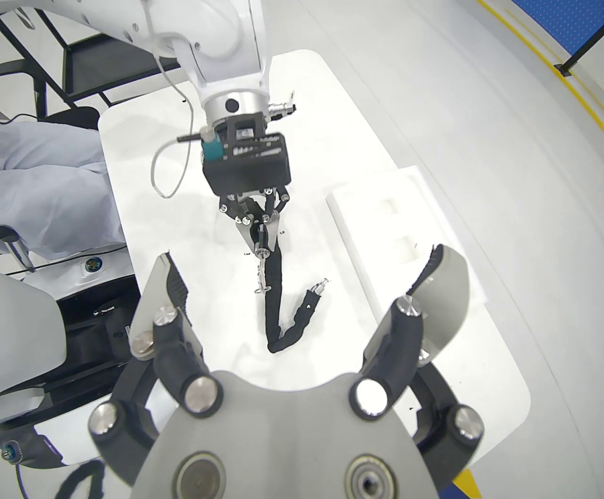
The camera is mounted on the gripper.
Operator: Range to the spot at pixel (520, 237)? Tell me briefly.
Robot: 116.9 cm, roughly.
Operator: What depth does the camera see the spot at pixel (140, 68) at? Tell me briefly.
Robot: Roughly 80.4 cm.
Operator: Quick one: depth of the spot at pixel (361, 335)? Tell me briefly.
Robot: The depth is 41.8 cm.
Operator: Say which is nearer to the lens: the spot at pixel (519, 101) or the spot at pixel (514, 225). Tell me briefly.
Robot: The spot at pixel (514, 225) sits closer.
